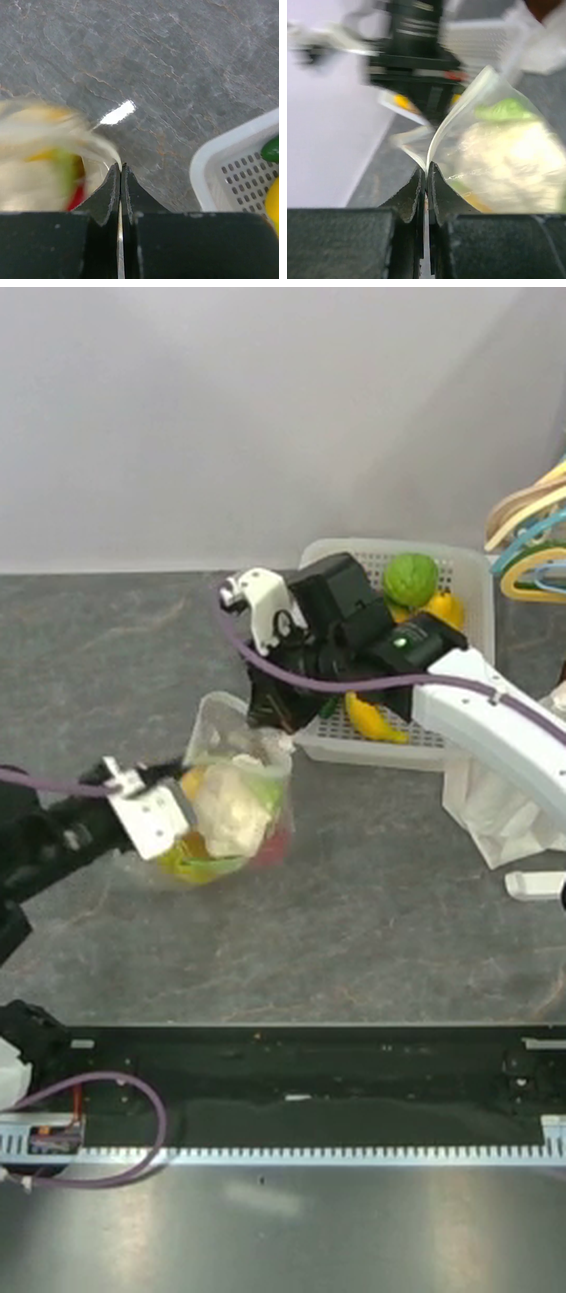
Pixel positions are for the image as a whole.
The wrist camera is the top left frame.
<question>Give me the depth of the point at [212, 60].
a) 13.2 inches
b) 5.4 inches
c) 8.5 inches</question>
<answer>a</answer>
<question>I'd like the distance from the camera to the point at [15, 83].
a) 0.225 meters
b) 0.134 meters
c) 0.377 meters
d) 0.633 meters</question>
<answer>c</answer>
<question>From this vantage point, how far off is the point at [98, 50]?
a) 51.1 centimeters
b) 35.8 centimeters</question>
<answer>b</answer>
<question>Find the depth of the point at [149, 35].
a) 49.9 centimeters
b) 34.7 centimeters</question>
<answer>b</answer>
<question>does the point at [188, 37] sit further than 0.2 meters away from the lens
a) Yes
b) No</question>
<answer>a</answer>
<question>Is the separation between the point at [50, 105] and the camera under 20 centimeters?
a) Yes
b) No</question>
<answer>b</answer>
